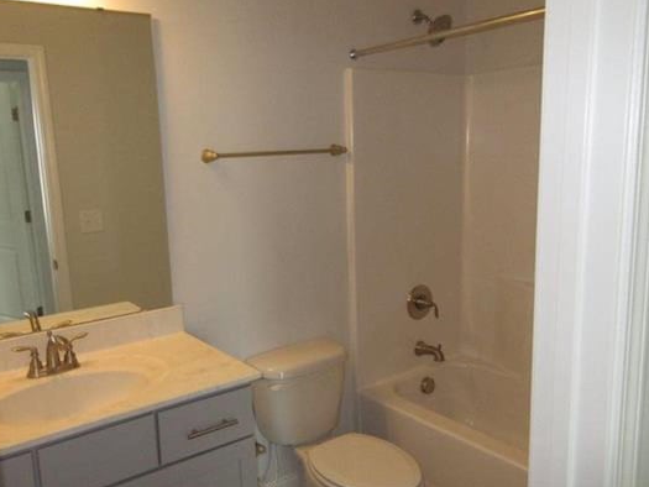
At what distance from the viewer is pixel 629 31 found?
2.27ft

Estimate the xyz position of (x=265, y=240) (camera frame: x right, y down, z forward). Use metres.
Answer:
(-0.24, -0.01, 2.32)

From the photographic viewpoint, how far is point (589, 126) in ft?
2.37

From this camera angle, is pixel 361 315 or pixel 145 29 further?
pixel 361 315

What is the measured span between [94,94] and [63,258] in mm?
560

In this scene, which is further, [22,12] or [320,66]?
[320,66]

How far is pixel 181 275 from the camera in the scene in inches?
82.9

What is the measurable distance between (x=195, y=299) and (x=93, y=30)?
1.00 metres

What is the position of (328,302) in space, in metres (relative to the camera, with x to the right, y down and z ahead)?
(0.02, 0.26, 2.56)

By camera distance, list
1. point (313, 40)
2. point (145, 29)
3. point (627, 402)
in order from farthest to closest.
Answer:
point (313, 40)
point (145, 29)
point (627, 402)

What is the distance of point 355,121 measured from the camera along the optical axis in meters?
2.51

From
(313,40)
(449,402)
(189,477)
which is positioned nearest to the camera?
(189,477)

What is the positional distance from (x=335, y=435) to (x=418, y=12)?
2.01 m

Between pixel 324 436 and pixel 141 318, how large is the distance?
0.98m

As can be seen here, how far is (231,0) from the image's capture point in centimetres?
211

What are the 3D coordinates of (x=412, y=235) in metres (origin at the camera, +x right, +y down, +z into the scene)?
(0.43, -0.04, 2.82)

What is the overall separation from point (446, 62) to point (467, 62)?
0.48 ft

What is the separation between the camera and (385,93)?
8.52 feet

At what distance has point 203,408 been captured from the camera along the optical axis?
1623mm

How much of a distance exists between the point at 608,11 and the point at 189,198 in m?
1.63

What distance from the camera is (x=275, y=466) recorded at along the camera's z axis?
8.07 feet

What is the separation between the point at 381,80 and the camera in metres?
2.58

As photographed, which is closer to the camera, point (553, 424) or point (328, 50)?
point (553, 424)
